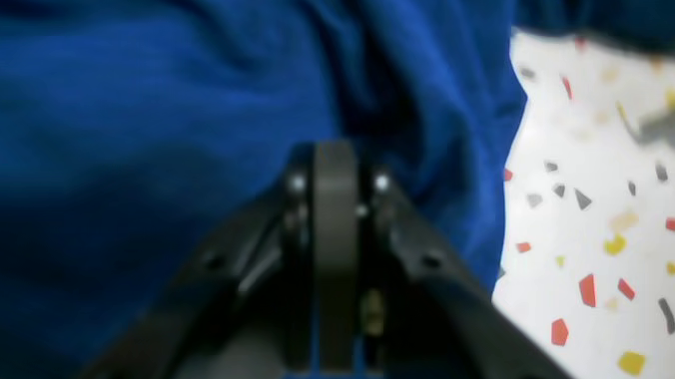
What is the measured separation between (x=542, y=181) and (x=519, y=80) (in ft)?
0.161

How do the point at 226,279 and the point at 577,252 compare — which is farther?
the point at 577,252

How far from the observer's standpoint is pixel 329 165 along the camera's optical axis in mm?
106

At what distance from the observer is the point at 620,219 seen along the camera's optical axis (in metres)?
0.245

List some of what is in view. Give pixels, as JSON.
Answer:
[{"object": "t-shirt", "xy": [11, 103]}]

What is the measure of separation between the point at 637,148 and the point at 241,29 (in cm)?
19.1

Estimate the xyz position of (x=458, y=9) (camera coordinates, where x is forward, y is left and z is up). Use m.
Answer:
(0.242, -0.053, 0.079)

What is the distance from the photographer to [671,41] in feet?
0.934

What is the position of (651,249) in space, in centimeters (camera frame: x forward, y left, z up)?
(24.5, -14.1, -2.7)

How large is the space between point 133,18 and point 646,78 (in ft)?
0.778

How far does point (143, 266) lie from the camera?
163mm

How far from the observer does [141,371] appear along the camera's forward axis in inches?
2.55

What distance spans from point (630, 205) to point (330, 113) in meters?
0.147

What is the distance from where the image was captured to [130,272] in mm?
161

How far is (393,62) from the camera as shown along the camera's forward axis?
21.4 centimetres

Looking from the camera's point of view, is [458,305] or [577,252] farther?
[577,252]

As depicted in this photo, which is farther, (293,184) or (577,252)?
(577,252)

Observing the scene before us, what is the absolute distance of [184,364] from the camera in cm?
6.9
